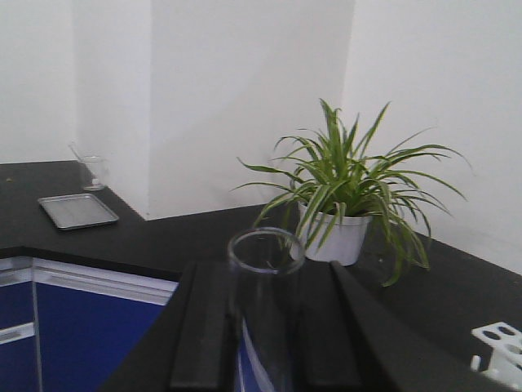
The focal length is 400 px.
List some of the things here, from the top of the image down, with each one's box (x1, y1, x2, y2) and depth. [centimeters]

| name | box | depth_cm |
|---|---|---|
| green potted plant | [240, 100, 464, 286] | 87.1 |
| white plastic object | [299, 204, 372, 266] | 92.5 |
| blue cabinet | [0, 257, 177, 392] | 95.3 |
| white plastic object | [33, 258, 178, 305] | 90.1 |
| white plastic object | [0, 268, 32, 287] | 91.0 |
| white plastic object | [242, 319, 276, 392] | 9.7 |
| white plastic object | [471, 322, 522, 390] | 53.8 |
| white plastic object | [0, 322, 35, 345] | 95.2 |
| blue cabinet | [234, 339, 263, 392] | 9.6 |

